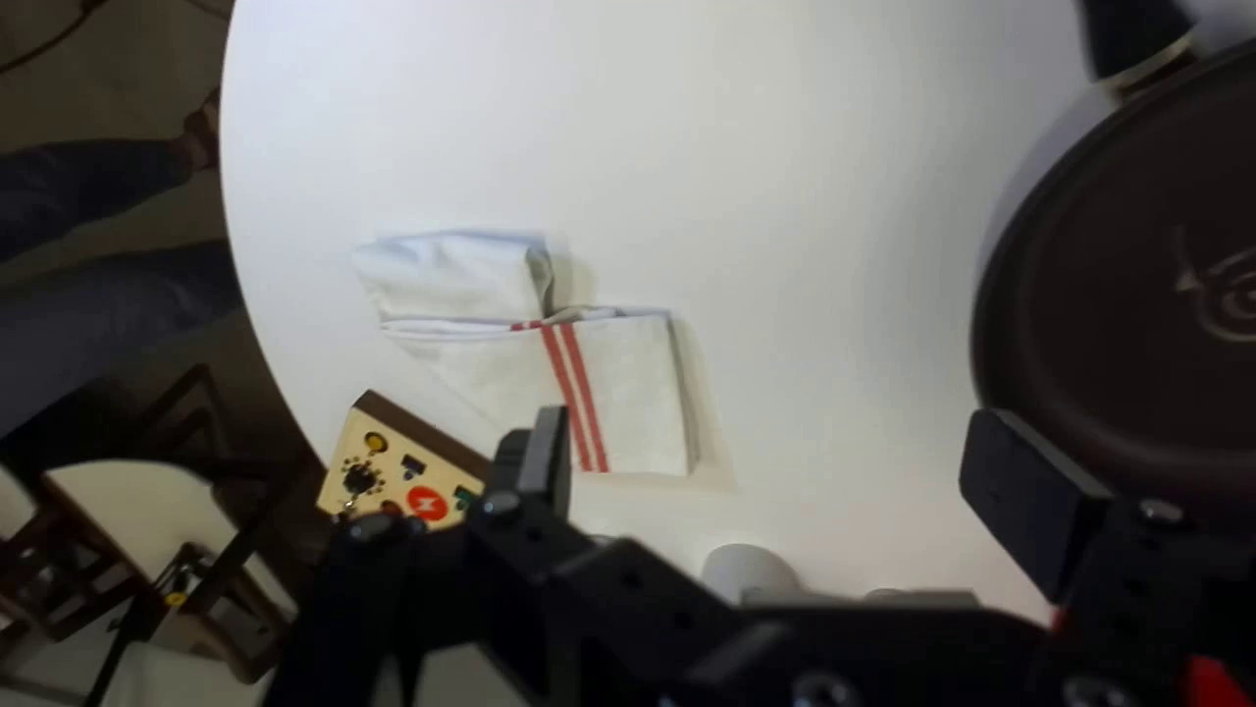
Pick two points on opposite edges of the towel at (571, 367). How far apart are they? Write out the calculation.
Real size ≈ 29.5 cm
Edges: (357, 251), (688, 431)
Apparent size = √((688 − 357)² + (431 − 251)²) = 377 px
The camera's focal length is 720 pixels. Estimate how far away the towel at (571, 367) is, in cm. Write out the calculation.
Distance = focal length × real size ÷ apparent size = 720 × 29.5 ÷ 377 = 56.3 cm
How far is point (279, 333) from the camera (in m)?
0.667
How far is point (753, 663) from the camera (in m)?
0.075
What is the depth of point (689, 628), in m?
0.084
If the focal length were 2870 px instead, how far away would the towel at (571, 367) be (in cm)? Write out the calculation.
Distance = focal length × real size ÷ apparent size = 2870 × 29.5 ÷ 377 = 224.6 cm
